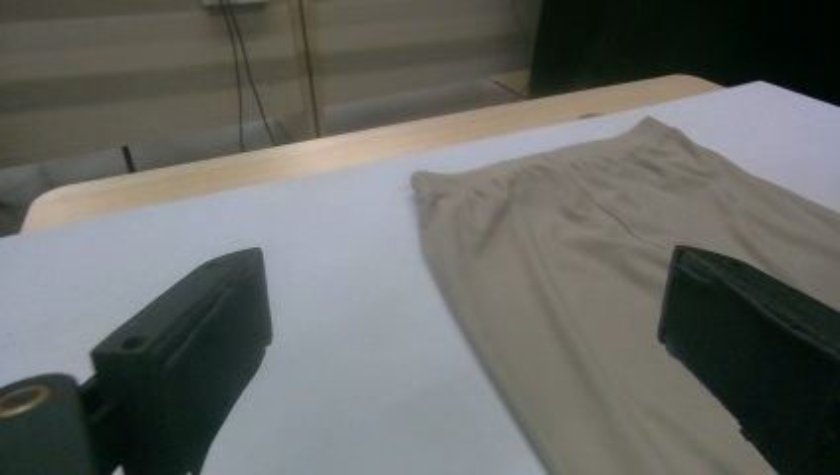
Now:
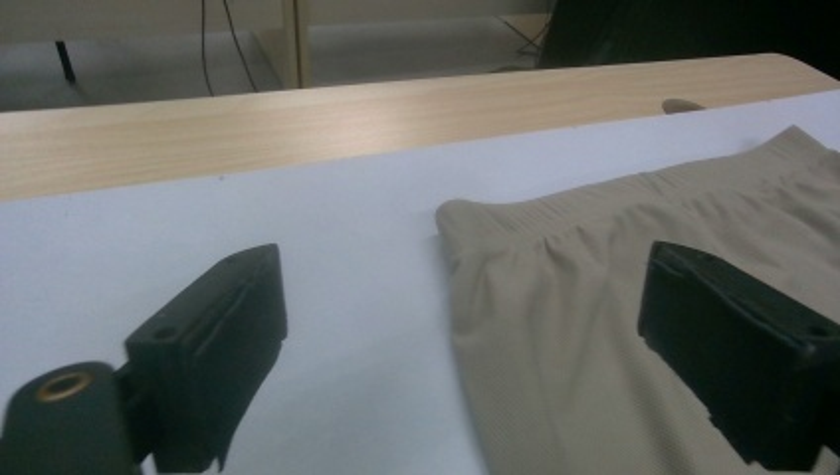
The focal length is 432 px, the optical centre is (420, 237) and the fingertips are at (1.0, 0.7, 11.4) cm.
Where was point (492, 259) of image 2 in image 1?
[441, 197]
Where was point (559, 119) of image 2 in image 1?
[502, 133]
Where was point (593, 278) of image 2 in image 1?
[498, 199]
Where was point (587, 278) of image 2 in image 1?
[493, 199]
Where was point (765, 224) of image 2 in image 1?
[617, 171]
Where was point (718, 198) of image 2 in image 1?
[585, 159]
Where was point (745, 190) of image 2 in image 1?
[607, 155]
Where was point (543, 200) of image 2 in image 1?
[474, 170]
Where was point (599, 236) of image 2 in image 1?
[503, 181]
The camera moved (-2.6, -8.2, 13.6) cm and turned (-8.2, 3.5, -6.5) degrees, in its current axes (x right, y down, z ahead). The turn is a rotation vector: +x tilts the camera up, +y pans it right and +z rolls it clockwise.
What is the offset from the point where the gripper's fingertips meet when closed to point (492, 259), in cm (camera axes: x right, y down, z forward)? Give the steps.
Same point in image 1: (441, 197)
Lens distortion: small
With the camera's turn undone = (441, 197) rotated by (8.2, -3.5, 6.5) degrees = (423, 135)
Parallax in y = 135 - 259 = -124 px
Pixels from centre = 135 - 237 = -102 px
Depth = (focal length * move down - pixels from centre * move ahead) / parallax = (432 * (-8.2) - (-102) * 13.6) / (-124) = (-3542.4 - (-1387.2)) / (-124) = -2155.2 / (-124) = 17.4 cm
Right of the camera = (x - centre x) * depth / focal length = (492 - 420) * 17.4 / 432 = 2.9 cm
Down from the camera = (y - centre y) * depth / focal length = (259 - 237) * 17.4 / 432 = 0.9 cm
Offset = (right, down, depth) - fingertips = (2.9, 0.9, 17.4) - (1.0, 0.7, 11.4) = (1.9, 0.2, 6.0) cm
Would the fingertips close on that exact spot? no
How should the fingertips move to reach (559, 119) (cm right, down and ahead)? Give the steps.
Same point in image 1: (502, 133)
Lens distortion: small
With the camera's turn undone = (502, 133) rotated by (8.2, -3.5, 6.5) degrees = (493, 75)
Parallax in x = 493 - 559 = -66 px
Pixels from centre = 493 - 420 = 73 px
Depth = (focal length * move right - pixels from centre * move ahead) / parallax = (432 * (-2.6) - 73 * 13.6) / (-66) = (-1123.2 - 992.8) / (-66) = -2116 / (-66) = 32.1 cm
Right of the camera = (x - centre x) * depth / focal length = (559 - 420) * 32.1 / 432 = 10.3 cm
Down from the camera = (y - centre y) * depth / focal length = (119 - 237) * 32.1 / 432 = -8.8 cm
Offset = (right, down, depth) - fingertips = (10.3, -8.8, 32.1) - (1.0, 0.7, 11.4) = (9.3, -9.5, 20.7) cm
Would the fingertips close on that exact spot? no
